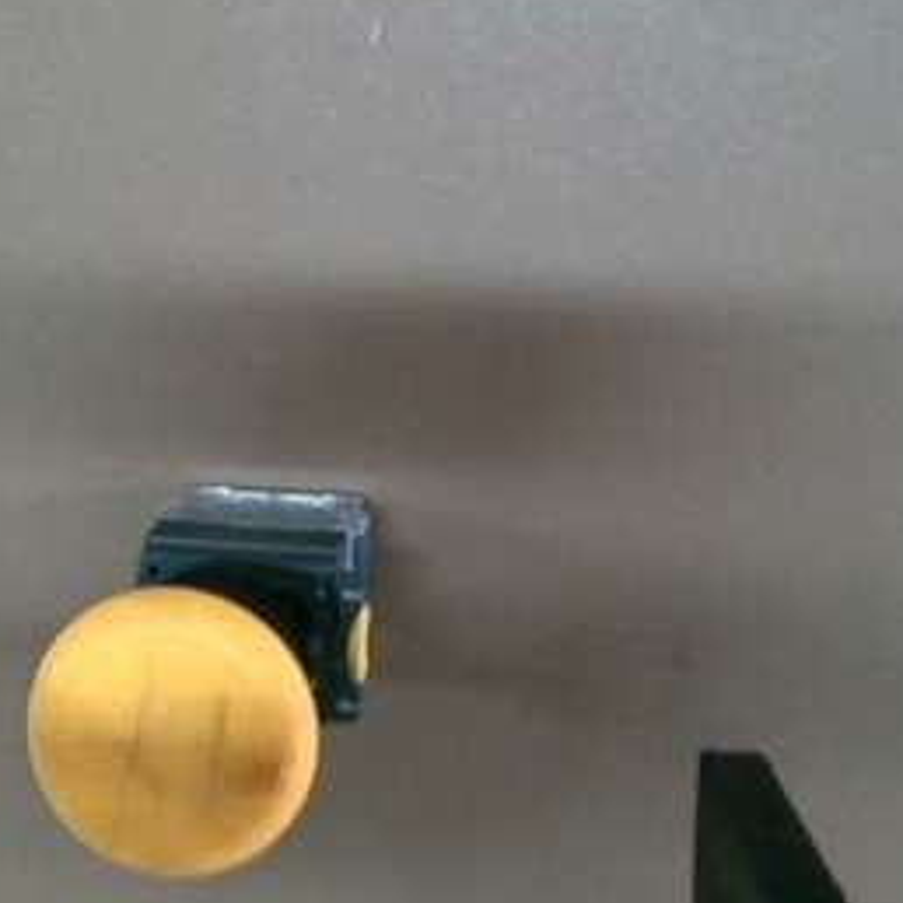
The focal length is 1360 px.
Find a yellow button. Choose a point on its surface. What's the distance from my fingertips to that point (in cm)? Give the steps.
Where the fingertips would meet: at (311, 785), depth ≈ 16.4 cm
Yellow button: at (169, 708), depth ≈ 17.5 cm
Forward = object depth - fingertip depth = 17.5 - 16.4 = 1.1 cm
Right of the fingertips ≈ -1.9 cm
Down from the fingertips ≈ -0.6 cm
Straight-line distance = √(forward² + right² + down²) = √(1.1² + (-1.9)² + (-0.6)²) = 2.3 cm
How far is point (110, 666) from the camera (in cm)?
17.6
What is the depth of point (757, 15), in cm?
23.5
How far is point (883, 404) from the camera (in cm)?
23.9
